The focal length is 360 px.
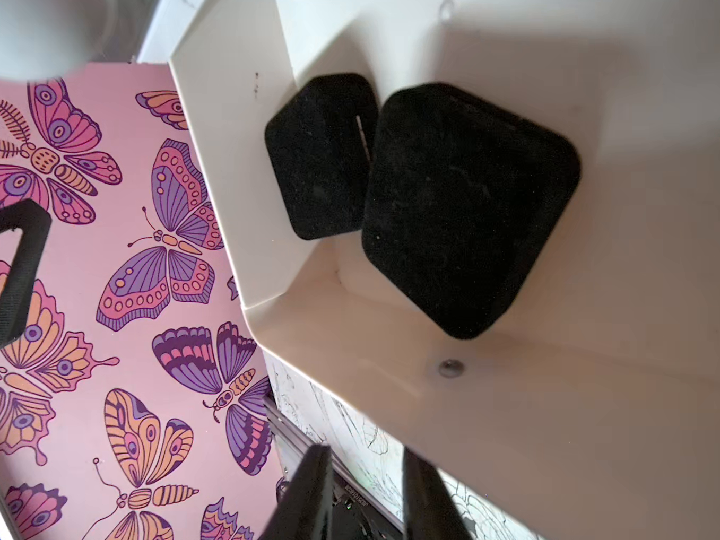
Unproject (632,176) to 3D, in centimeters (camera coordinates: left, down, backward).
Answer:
(-6.1, -2.0, -7.9)

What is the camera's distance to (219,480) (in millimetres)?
693

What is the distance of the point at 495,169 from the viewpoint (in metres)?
0.083

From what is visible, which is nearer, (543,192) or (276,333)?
(543,192)

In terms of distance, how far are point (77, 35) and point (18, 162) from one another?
63.2cm

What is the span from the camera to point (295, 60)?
155 millimetres

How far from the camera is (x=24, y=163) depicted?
505 mm

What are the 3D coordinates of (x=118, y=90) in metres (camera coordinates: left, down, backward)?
(0.378, -0.262, -0.562)

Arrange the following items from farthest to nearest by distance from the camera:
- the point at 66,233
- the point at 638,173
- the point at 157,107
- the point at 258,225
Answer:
1. the point at 157,107
2. the point at 66,233
3. the point at 258,225
4. the point at 638,173

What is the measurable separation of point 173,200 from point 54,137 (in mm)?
169

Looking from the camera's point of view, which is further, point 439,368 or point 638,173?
point 439,368

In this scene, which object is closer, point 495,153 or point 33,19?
point 33,19

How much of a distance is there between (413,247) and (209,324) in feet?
2.086

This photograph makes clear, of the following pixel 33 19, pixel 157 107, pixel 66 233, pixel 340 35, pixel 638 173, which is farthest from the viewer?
pixel 157 107

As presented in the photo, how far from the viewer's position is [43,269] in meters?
0.524

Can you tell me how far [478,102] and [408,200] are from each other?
0.102 ft

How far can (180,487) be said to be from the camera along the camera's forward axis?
0.651m

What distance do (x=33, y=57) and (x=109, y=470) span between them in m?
0.721

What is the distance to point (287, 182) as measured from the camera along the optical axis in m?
0.156

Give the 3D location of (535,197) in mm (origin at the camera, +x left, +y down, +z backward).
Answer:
(-40, -15, -80)

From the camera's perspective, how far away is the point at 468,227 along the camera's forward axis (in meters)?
0.093

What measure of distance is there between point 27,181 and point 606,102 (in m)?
0.682

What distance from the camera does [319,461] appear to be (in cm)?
8.7
